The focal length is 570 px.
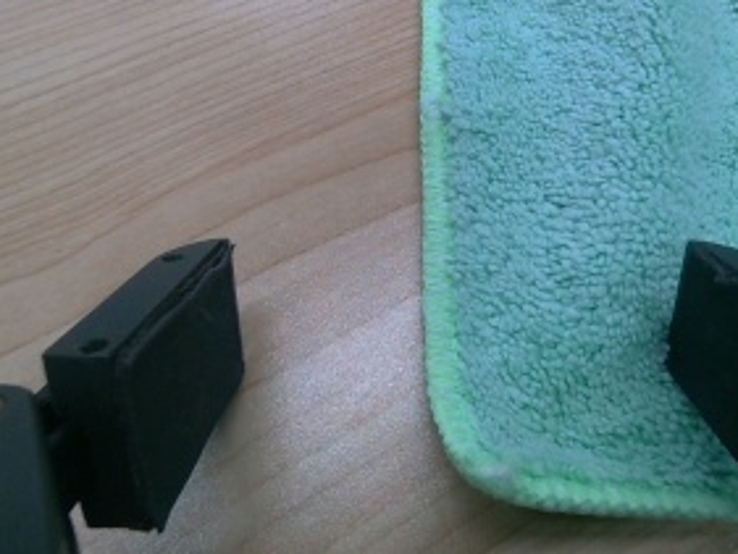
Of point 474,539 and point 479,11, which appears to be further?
point 479,11

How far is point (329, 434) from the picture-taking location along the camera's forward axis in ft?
0.332

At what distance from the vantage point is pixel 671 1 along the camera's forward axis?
12.4 cm

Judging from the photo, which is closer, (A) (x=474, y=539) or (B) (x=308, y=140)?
(A) (x=474, y=539)

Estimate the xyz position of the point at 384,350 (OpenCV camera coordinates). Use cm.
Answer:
(0.3, 1.4, 10.7)

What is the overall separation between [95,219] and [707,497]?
0.122 metres

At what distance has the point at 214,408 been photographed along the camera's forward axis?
8.6 centimetres

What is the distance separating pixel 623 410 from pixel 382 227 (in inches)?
2.28

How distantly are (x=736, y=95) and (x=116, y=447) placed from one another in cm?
12.8

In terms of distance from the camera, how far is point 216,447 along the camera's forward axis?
10.2 centimetres

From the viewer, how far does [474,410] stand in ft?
0.283

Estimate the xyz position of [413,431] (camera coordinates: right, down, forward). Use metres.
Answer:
(0.008, 0.028, 0.101)

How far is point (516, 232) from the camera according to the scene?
0.098 metres

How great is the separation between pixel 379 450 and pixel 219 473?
1.09 inches

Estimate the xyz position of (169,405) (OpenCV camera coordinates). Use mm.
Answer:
(-25, 16, 73)

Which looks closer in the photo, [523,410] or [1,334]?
[523,410]

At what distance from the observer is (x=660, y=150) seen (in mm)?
104

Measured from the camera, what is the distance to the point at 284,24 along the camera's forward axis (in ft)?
0.467

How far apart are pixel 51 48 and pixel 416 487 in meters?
0.132

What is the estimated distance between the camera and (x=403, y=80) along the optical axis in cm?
13.3
